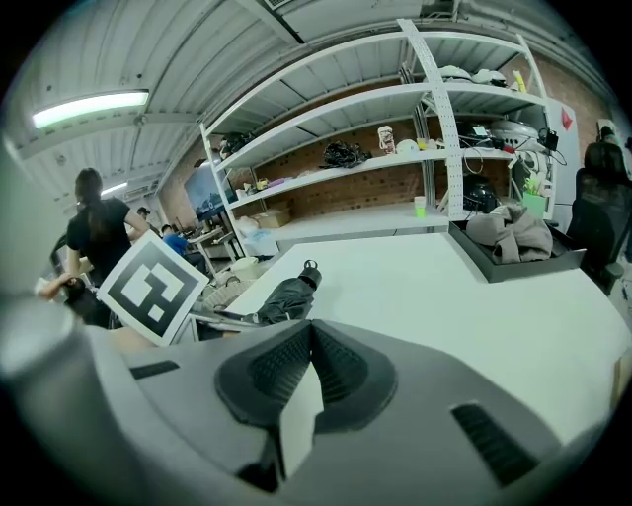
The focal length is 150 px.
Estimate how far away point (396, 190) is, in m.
1.323
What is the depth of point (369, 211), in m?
1.327
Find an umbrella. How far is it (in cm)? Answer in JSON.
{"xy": [286, 295], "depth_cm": 19.5}
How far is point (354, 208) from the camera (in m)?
1.583
